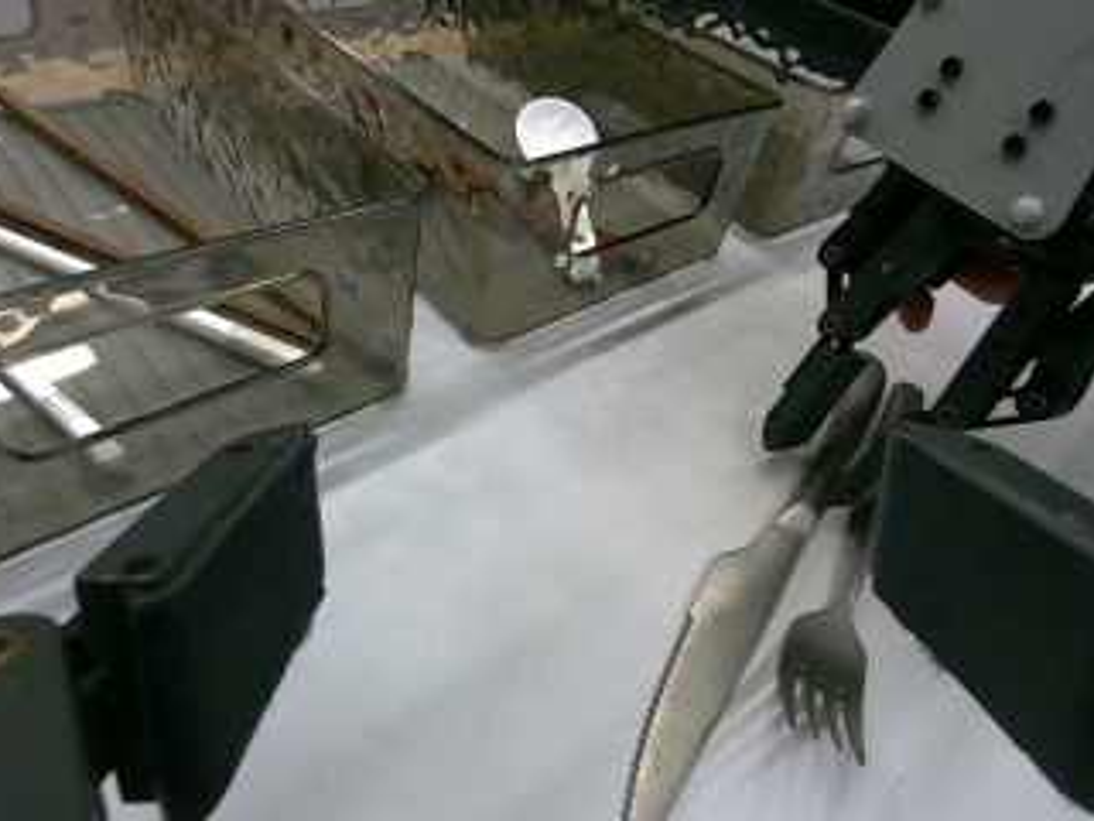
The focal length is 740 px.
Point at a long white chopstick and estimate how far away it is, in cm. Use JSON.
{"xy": [223, 333], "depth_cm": 25.0}
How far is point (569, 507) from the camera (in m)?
0.234
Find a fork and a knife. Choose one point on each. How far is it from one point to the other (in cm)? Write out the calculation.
Fork: at (825, 655), depth ≈ 20.9 cm
Knife: at (743, 579), depth ≈ 22.3 cm
Offset across the image ≈ 2.7 cm
Depth offset = 22.3 - 20.9 = 1.4 cm
Straight-line distance = sqrt(offset across the image^2 + depth offset^2) = sqrt(2.7^2 + 1.4^2) = 3.0 cm
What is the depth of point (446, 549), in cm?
21.5
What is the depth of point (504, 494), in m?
0.233
